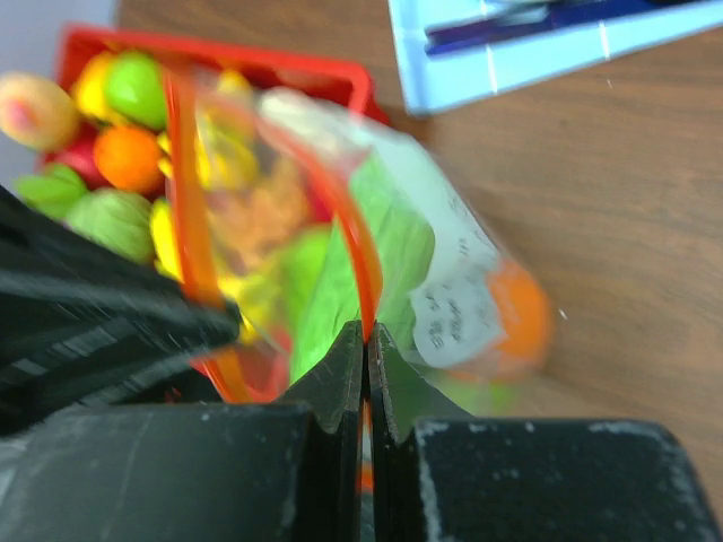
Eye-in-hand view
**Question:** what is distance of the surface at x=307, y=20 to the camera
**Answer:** 17.7 inches

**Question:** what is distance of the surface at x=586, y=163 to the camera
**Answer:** 13.1 inches

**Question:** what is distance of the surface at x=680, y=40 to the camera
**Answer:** 12.0 inches

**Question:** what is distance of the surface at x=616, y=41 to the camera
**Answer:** 12.7 inches

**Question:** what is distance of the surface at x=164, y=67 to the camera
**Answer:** 18.9 inches

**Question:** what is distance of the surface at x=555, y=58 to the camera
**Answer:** 13.4 inches

